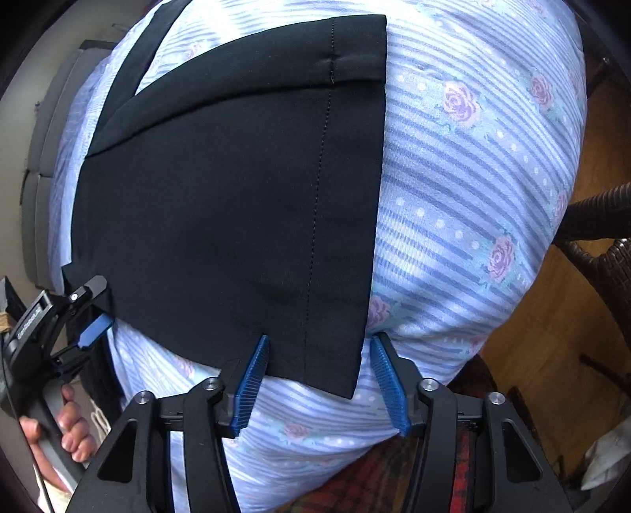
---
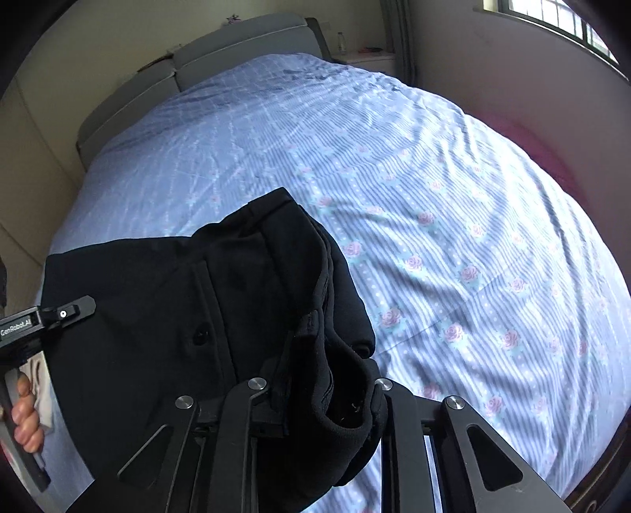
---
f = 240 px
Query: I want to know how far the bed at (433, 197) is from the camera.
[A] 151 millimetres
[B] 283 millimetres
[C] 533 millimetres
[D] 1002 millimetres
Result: [B] 283 millimetres
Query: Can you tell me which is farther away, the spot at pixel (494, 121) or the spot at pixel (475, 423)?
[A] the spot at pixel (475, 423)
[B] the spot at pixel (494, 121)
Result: [B] the spot at pixel (494, 121)
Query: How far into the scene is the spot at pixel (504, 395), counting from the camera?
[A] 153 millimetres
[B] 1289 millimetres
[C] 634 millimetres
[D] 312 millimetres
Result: [A] 153 millimetres
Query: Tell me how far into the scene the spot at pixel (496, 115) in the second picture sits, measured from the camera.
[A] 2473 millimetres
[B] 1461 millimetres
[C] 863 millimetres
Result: [C] 863 millimetres
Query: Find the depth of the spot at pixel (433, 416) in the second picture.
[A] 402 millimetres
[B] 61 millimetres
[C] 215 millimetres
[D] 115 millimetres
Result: [B] 61 millimetres
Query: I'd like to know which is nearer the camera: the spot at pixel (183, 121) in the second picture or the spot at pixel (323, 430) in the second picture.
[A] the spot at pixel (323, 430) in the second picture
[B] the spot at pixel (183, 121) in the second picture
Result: [A] the spot at pixel (323, 430) in the second picture
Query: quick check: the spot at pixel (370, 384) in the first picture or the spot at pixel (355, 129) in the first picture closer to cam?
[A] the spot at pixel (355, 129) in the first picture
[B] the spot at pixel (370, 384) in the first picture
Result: [A] the spot at pixel (355, 129) in the first picture
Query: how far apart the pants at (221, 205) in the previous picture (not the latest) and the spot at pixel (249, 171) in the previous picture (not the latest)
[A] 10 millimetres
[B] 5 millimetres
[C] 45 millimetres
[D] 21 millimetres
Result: [D] 21 millimetres
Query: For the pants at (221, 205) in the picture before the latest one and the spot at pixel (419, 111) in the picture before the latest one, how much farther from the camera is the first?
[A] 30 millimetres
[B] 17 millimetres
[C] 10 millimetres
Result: [A] 30 millimetres
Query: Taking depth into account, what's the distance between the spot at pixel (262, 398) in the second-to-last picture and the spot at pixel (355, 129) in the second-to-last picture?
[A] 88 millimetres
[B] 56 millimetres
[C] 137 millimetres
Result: [C] 137 millimetres
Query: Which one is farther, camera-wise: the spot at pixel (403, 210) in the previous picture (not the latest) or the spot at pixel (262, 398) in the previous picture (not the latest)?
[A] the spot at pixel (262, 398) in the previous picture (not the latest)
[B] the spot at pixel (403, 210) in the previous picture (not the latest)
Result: [A] the spot at pixel (262, 398) in the previous picture (not the latest)
